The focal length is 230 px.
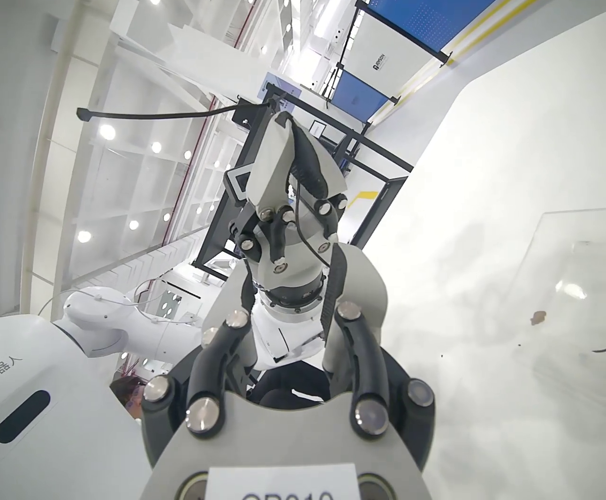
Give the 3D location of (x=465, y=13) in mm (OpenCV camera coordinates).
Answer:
(1464, -1998, 1687)

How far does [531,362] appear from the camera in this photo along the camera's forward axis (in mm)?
160

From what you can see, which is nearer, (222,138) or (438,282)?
(438,282)

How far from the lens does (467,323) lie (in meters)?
0.229

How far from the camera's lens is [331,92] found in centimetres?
396.1

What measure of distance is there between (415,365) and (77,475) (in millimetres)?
424

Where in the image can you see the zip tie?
(156, 116)

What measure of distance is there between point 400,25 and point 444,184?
2833 millimetres

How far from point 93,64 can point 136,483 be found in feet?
10.417

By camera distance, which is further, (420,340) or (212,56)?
(212,56)

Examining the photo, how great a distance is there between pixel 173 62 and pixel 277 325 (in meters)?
3.615

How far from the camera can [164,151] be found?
3.743 m

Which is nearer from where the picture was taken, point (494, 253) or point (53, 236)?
point (494, 253)

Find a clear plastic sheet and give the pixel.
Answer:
(567,266)

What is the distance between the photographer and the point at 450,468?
17.6cm

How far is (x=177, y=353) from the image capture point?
0.454 metres

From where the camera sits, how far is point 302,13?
4187 mm

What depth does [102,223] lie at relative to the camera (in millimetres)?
3210

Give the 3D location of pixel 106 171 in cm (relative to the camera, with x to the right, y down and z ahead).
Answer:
(-247.9, -98.4, 290.4)
